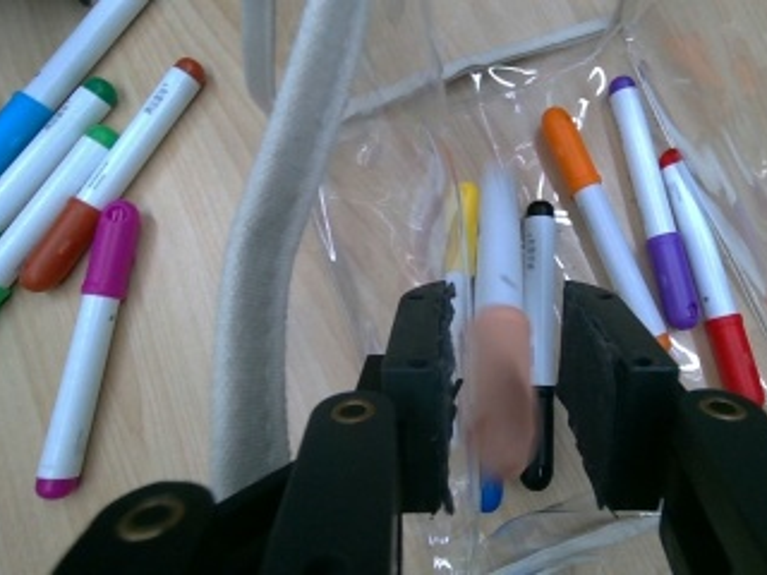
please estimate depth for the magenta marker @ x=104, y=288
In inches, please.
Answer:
About 9.3 in.
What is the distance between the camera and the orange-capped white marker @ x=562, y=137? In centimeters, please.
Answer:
About 26.2 cm.
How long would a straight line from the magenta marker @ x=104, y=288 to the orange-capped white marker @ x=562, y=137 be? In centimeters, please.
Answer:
About 22.8 cm.
